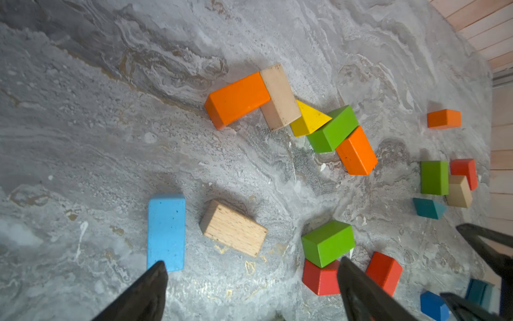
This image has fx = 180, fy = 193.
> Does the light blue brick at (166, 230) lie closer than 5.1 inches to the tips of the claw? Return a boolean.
true
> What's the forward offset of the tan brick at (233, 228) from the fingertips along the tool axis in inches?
2.5 inches
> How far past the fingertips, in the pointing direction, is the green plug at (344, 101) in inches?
no green plug in this image
